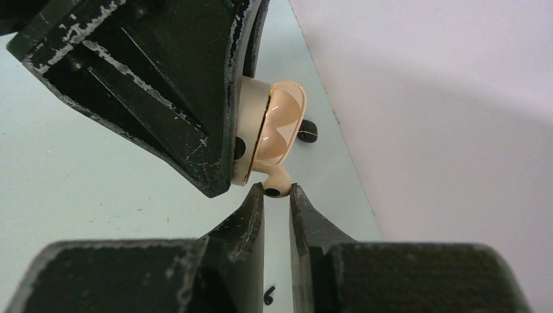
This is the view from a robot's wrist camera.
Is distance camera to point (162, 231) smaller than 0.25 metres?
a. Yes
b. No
b
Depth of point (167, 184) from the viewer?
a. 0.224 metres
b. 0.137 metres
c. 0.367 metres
c
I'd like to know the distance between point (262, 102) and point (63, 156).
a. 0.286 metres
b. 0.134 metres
a
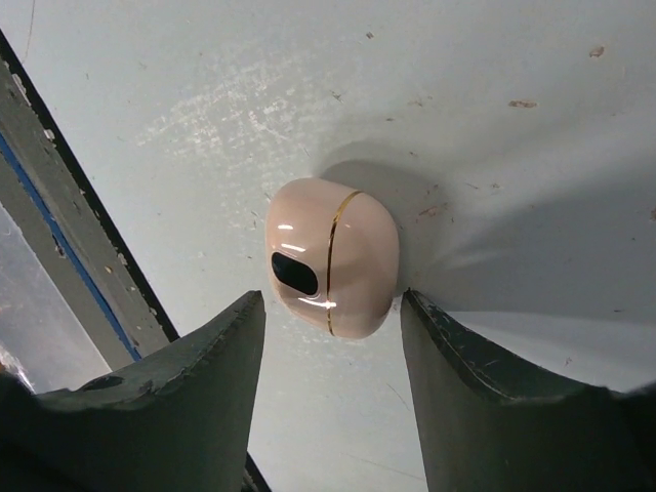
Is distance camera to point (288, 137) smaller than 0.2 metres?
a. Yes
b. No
a
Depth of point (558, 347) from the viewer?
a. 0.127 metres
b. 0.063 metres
a
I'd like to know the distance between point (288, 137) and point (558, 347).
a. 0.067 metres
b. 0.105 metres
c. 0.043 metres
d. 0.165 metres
b
